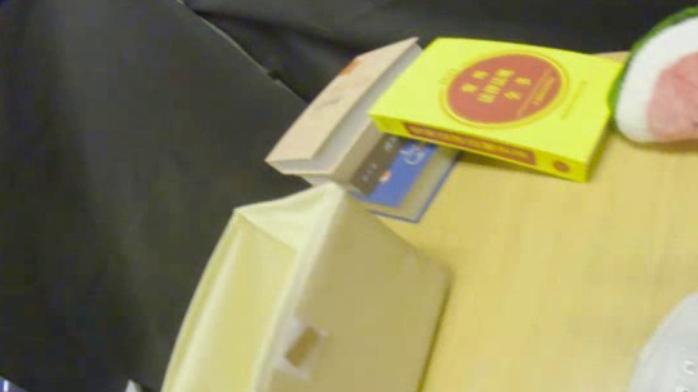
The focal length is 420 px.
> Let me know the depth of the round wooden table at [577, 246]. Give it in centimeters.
31.1 centimeters.
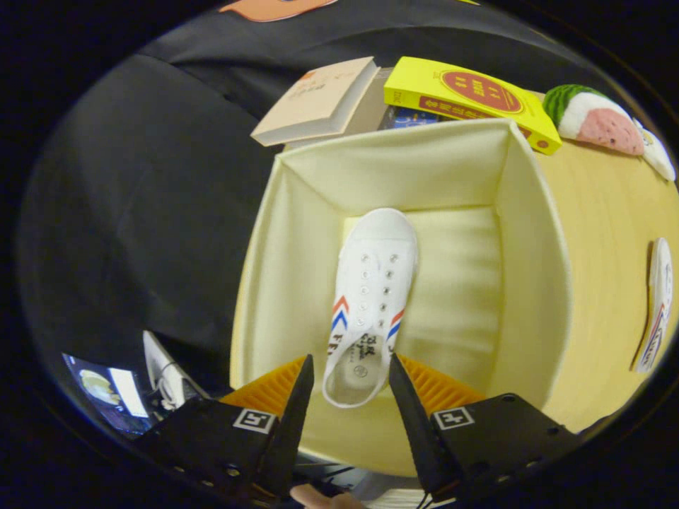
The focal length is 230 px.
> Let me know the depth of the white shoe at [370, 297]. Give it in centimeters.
23.8 centimeters.
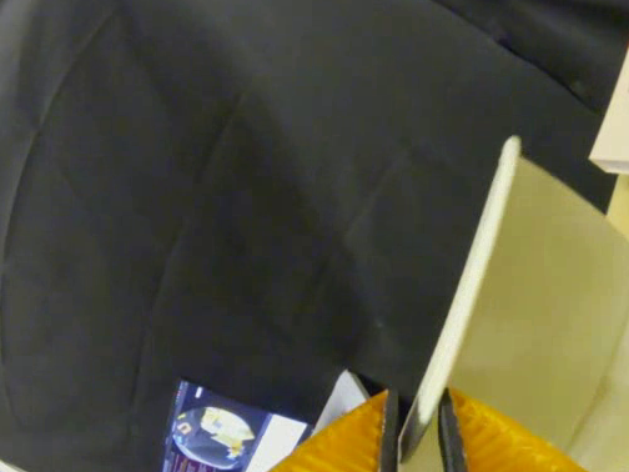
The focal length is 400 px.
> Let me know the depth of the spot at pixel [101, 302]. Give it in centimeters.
70.8 centimeters.
